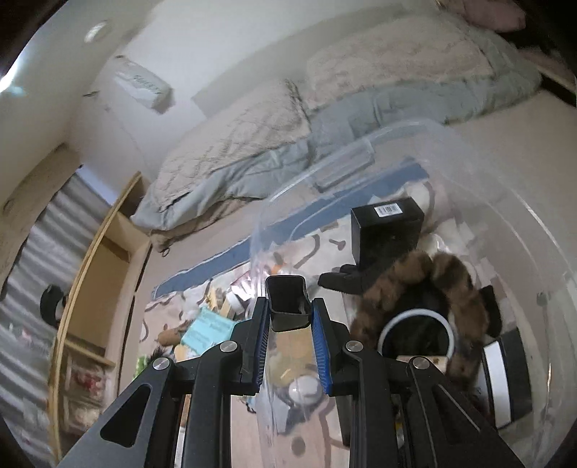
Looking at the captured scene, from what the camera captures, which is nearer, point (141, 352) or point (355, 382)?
point (355, 382)

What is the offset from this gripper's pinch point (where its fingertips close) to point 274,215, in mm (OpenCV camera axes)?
(-22, -78, 154)

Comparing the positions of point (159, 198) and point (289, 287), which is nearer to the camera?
point (289, 287)

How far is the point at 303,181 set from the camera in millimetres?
278

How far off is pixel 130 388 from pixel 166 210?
0.879 m

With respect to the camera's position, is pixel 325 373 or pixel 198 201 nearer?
pixel 325 373

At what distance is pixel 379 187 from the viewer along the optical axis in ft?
1.461

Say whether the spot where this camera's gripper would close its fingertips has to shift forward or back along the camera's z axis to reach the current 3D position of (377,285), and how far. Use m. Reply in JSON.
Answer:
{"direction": "forward", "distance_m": 0.067}

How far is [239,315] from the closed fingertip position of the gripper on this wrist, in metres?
0.321

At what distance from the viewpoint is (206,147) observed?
2.298ft

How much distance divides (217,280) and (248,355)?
1.660ft

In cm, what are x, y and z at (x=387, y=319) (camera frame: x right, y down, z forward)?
(9.4, 6.9, 19.4)

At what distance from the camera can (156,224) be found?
77.4 centimetres

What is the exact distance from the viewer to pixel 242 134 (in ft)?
2.064

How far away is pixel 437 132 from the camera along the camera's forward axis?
179 millimetres

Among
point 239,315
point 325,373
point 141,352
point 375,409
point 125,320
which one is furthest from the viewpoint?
point 125,320

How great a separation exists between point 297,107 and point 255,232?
53.1 centimetres

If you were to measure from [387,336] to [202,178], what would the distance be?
72.5 centimetres

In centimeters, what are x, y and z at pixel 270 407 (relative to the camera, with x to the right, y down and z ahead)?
(-3.3, 25.6, 29.0)

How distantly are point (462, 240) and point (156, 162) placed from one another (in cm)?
138.6

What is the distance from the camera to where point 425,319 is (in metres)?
0.181

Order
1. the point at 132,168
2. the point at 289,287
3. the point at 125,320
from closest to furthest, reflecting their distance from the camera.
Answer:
the point at 289,287 → the point at 125,320 → the point at 132,168

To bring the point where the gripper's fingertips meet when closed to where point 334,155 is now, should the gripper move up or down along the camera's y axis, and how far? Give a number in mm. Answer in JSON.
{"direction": "up", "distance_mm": 155}

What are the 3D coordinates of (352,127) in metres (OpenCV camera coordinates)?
(0.172, -0.337, 0.539)

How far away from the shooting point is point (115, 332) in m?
0.743

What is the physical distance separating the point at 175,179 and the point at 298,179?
0.664m

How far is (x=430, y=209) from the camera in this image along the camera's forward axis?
33.3 cm
